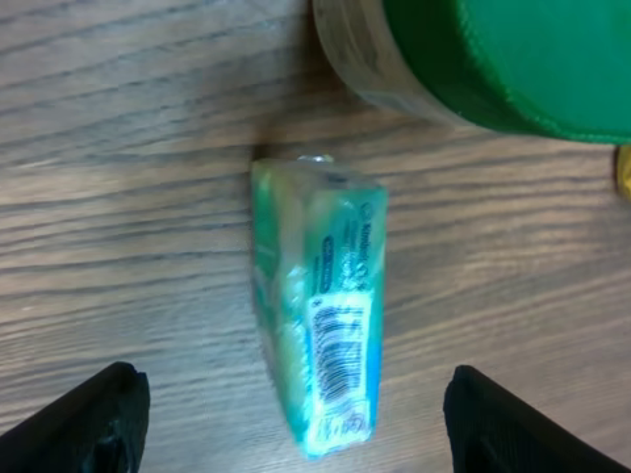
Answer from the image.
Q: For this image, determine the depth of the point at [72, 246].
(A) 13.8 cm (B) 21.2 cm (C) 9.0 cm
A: (A) 13.8 cm
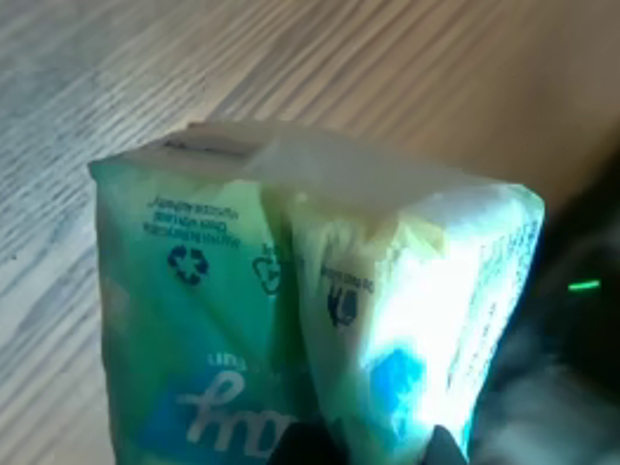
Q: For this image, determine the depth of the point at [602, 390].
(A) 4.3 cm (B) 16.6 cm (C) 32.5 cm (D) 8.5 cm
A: (C) 32.5 cm
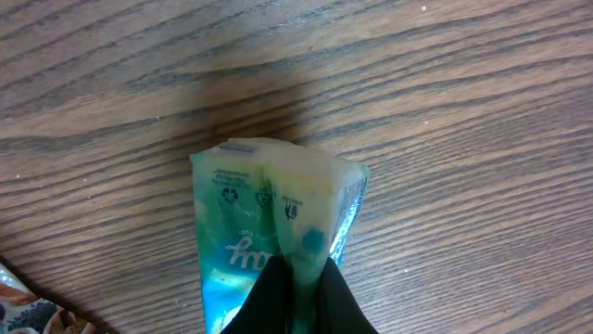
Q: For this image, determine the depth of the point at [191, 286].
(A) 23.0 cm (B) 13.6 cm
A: (B) 13.6 cm
